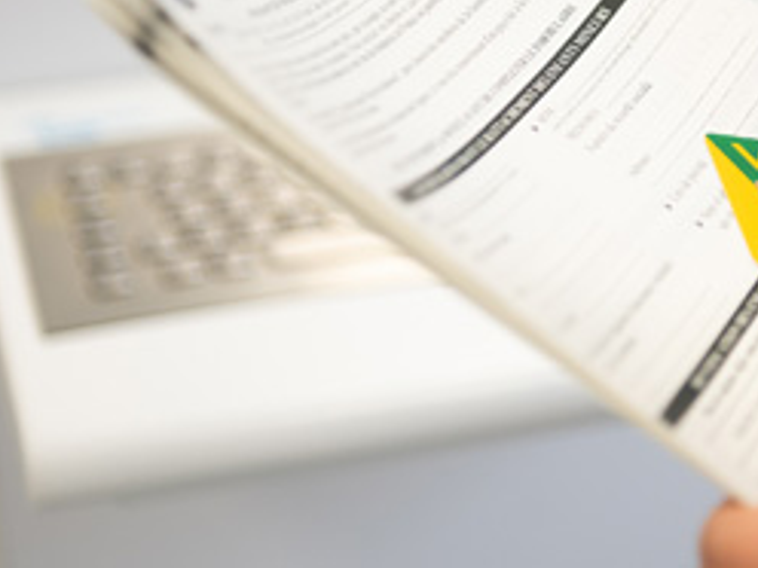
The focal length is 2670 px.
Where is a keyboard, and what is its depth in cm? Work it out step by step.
Location: (181, 230)
Edge pixels: (16, 218), (429, 276)
Apparent size = √((429 - 16)² + (276 - 218)²) = 417 px
Real size ≈ 15.3 cm
Distance from the camera = focal length × real size / apparent size = 2670 × 15.3 / 417 = 98.0 cm
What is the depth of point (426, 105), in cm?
67.3
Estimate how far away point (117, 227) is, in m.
0.980
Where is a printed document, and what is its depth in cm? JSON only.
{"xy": [618, 184], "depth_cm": 68.0}
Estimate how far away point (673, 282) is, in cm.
66.2
